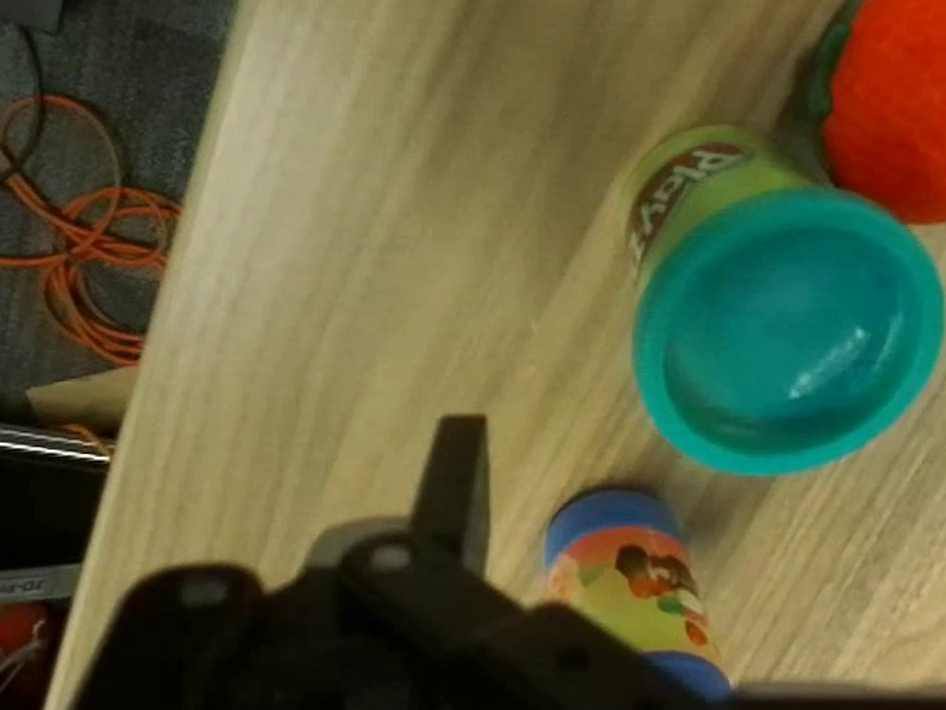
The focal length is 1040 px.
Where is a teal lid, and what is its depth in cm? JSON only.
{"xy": [787, 335], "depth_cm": 17.2}
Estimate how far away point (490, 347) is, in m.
0.224
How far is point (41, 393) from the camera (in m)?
1.401
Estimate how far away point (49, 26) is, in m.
1.154
